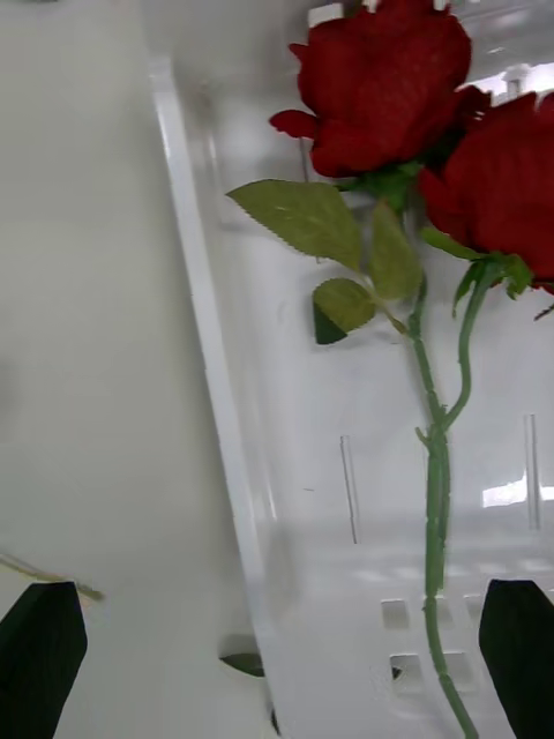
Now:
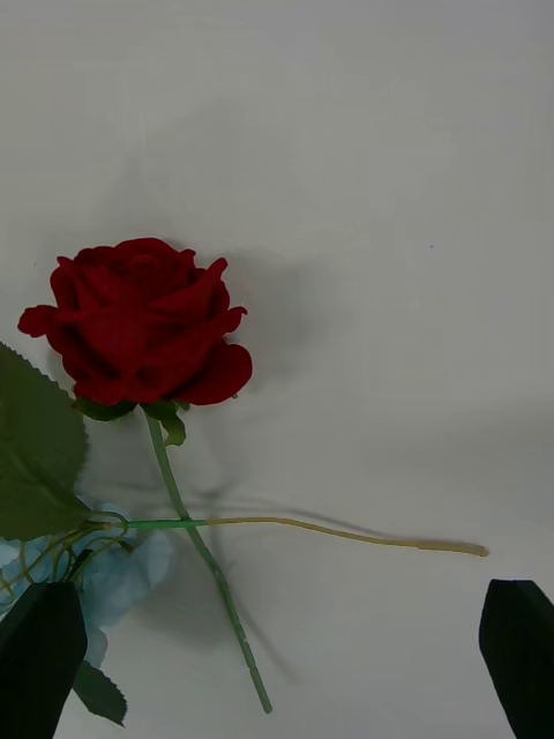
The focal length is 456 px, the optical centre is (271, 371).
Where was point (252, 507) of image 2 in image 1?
out of view
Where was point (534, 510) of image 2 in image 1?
[133, 572]
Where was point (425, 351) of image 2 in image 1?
[67, 439]
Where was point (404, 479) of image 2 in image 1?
[49, 527]
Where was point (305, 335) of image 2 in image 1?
out of view
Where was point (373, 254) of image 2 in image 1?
[41, 367]
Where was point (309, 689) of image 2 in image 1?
out of view
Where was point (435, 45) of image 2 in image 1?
[85, 259]
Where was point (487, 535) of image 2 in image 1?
[102, 584]
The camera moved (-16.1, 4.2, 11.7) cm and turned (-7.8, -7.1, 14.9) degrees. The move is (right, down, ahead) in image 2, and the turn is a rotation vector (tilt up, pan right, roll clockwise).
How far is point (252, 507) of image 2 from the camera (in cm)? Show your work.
Match in image 1: out of view, so can't triangulate
Estimated depth ≈ 26.4 cm
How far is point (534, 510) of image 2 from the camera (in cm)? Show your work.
Match in image 1: (133, 572)
Lens distortion: small
Without the rotation = (133, 572) rotated by (7.8, 7.1, -14.9) degrees = (242, 518)
Shift in x = 242 - 534 = -292 px
Pixels from centre = 242 - 271 = -29 px
Depth = (focal length × move right - pixels from centre × move ahead) / shift = (456 × (-16.1) - (-29) × 11.7) / (-292) = (-7341.6 - (-339.3)) / (-292) = -7002.3 / (-292) = 24.0 cm
